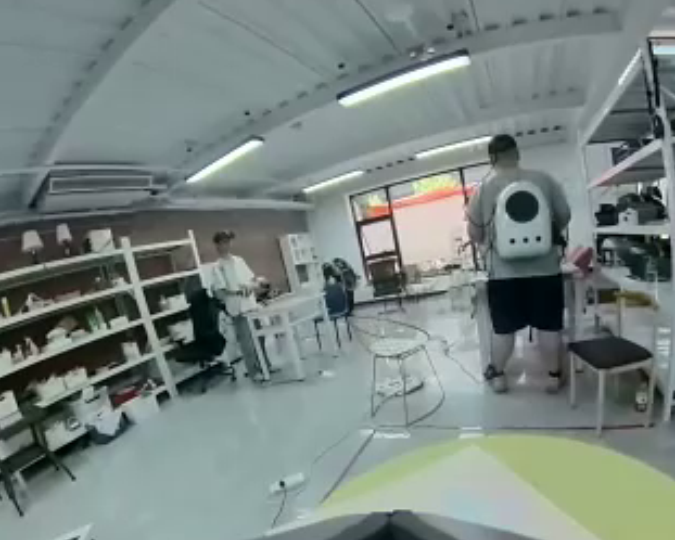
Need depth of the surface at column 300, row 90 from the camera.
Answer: 320cm
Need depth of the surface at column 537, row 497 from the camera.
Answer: 28cm
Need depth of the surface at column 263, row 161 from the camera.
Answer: 467cm
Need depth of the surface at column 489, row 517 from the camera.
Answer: 27cm
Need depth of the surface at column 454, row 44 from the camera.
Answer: 258cm
